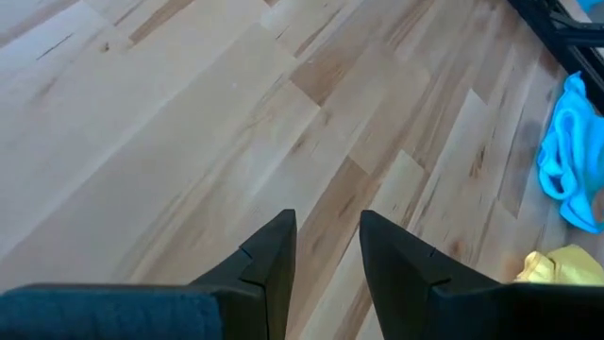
Q1. Would you say the yellow towel seen at (567, 267) is left or right of the gripper?
A1. Right

Q2. Approach-axis distance from fingertips to the teal microfiber towel seen at (571, 152), please.
A2. Approx. 27.8cm

Q3. Measure the sideways offset of the teal microfiber towel seen at (571, 152) from the jaws.
A3. 33.2cm right

Q4. How far does the hand need to go straight ahead to be even with the yellow towel seen at (567, 267)?
A4. Approx. 17.4cm

Q5. In the tool frame, where vertically is the yellow towel seen at (567, 267) compared with the gripper's line of pointing?
A5. 15.0cm down

